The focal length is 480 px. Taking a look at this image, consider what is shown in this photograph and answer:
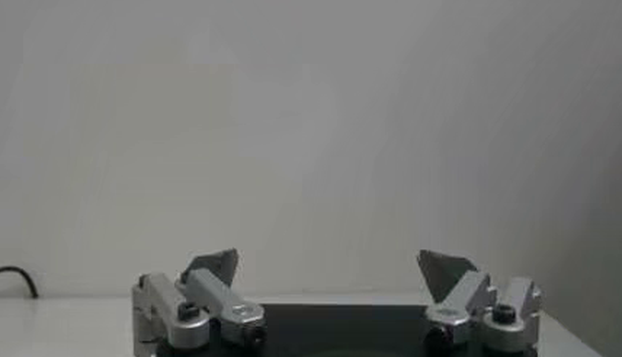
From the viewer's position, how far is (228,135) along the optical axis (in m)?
0.640

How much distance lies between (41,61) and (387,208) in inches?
20.18

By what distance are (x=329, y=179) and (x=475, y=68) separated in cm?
24.6

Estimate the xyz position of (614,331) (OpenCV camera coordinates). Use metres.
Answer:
(0.414, 0.208, 0.663)

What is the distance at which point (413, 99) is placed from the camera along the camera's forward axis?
2.081 feet

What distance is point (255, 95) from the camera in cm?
63.5

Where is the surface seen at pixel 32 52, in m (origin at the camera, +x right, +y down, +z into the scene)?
(-0.382, -0.172, 0.635)

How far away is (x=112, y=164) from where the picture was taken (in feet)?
2.119

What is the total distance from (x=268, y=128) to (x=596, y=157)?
0.444 m

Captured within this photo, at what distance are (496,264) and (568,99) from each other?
243 mm

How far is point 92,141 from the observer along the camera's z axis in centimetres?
64.4

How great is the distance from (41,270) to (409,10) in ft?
2.017

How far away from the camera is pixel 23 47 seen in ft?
2.083

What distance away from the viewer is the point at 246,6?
2.051 ft

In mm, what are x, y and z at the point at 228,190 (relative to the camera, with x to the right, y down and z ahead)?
(-112, 16, 647)

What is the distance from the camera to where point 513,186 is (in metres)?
0.644

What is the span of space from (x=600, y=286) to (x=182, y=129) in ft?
1.992

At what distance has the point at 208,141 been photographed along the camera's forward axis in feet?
2.103
